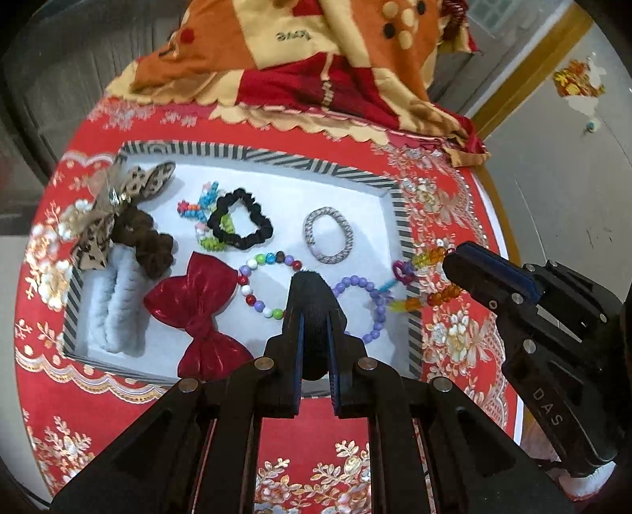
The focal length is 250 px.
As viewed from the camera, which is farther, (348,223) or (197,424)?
(348,223)

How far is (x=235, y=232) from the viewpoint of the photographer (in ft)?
0.761

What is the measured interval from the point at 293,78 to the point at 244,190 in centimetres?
23.0

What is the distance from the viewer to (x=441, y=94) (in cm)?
56.1

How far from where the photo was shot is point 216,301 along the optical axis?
19.0 cm

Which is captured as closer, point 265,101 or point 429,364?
point 429,364

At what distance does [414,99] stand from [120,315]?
0.512 meters

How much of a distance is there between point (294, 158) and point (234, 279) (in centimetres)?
14.0

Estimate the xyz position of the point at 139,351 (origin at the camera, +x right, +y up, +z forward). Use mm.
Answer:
(-156, -84, 165)

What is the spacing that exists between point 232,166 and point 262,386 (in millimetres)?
241

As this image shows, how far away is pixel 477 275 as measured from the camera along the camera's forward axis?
108 millimetres

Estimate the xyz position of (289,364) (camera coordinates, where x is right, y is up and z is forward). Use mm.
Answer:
(-9, -38, 81)

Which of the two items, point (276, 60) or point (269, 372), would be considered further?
point (276, 60)

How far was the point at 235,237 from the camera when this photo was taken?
0.214 m

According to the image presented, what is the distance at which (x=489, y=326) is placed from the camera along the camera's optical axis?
0.299m

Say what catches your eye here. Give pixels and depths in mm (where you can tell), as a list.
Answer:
- orange bead bracelet [430,277]
- red bow [197,313]: 177 mm
- silver bracelet [328,236]
- multicolour bead bracelet [264,283]
- black scrunchie [240,224]: 237 mm
- purple bead bracelet [366,309]

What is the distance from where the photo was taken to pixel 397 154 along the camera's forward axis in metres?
0.363

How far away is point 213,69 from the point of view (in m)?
0.275
